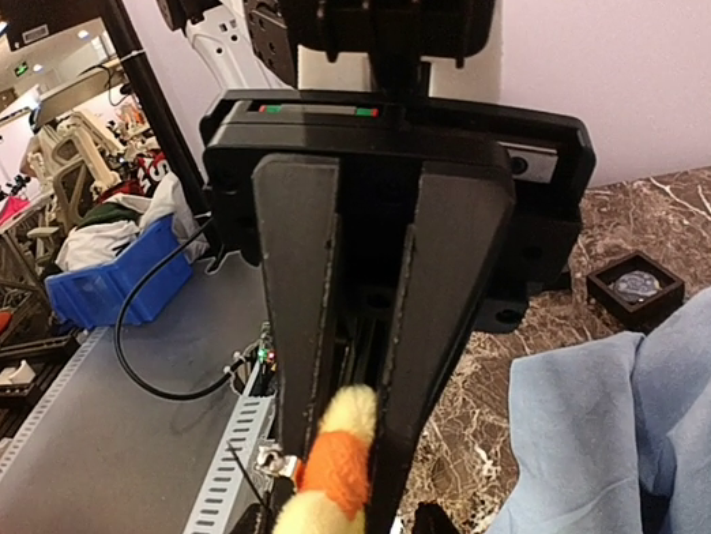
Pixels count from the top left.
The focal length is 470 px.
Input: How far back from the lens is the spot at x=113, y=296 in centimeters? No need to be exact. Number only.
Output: 63
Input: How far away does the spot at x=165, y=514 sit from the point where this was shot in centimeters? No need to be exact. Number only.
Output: 34
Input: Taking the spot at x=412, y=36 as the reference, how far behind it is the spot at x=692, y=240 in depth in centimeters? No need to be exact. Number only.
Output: 34
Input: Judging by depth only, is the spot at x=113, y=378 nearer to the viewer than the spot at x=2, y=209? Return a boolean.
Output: true
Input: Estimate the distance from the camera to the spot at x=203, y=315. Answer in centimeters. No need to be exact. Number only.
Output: 61
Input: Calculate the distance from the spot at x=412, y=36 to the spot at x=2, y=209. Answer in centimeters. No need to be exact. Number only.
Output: 390
